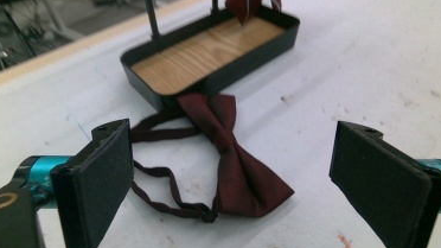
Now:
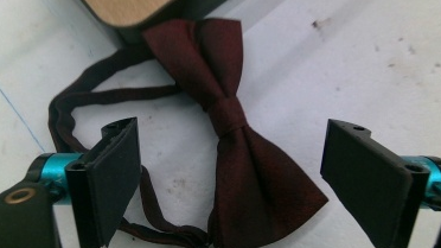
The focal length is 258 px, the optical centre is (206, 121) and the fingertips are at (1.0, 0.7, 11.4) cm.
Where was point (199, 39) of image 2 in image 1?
[210, 103]
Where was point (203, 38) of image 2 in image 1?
[212, 103]
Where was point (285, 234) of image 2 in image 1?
[264, 212]
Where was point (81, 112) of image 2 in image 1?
[133, 146]
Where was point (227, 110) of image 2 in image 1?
[224, 135]
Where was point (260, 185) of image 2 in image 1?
[246, 179]
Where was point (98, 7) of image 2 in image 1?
[153, 87]
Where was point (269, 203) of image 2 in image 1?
[253, 191]
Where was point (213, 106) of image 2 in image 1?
[217, 134]
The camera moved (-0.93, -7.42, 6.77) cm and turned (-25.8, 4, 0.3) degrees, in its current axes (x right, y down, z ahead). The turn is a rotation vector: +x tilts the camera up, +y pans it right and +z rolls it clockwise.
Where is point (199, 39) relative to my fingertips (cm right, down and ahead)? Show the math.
Match in image 1: (210, 103)
Lens distortion: small
Corrected for the turn = (210, 103) rotated by (25.8, -4, -0.3) degrees = (190, -27)
Parallax in y = -27 - 39 = -66 px
Pixels from centre = -27 - 121 = -148 px
Depth = (focal length * move down - pixels from centre * move ahead) / parallax = (258 * (-7.42) - (-148) * 6.77) / (-66) = (-1914.36 - (-1001.96)) / (-66) = -912.4 / (-66) = 13.8 cm
Right of the camera = (x - centre x) * depth / focal length = (199 - 206) * 13.8 / 258 = -0.4 cm
Down from the camera = (y - centre y) * depth / focal length = (39 - 121) * 13.8 / 258 = -4.4 cm
Offset = (right, down, depth) - fingertips = (-0.4, -4.4, 13.8) - (1.0, 0.7, 11.4) = (-1.4, -5.1, 2.4) cm
Between the fingers? no
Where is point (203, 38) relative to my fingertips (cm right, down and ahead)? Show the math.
Match in image 1: (212, 103)
Lens distortion: small
Corrected for the turn = (212, 103) rotated by (25.8, -4, -0.3) degrees = (193, -27)
Parallax in y = -27 - 38 = -65 px
Pixels from centre = -27 - 121 = -148 px
Depth = (focal length * move down - pixels from centre * move ahead) / parallax = (258 * (-7.42) - (-148) * 6.77) / (-65) = (-1914.36 - (-1001.96)) / (-65) = -912.4 / (-65) = 14.0 cm
Right of the camera = (x - centre x) * depth / focal length = (203 - 206) * 14.0 / 258 = -0.2 cm
Down from the camera = (y - centre y) * depth / focal length = (38 - 121) * 14.0 / 258 = -4.5 cm
Offset = (right, down, depth) - fingertips = (-0.2, -4.5, 14.0) - (1.0, 0.7, 11.4) = (-1.2, -5.2, 2.6) cm
Between the fingers? no
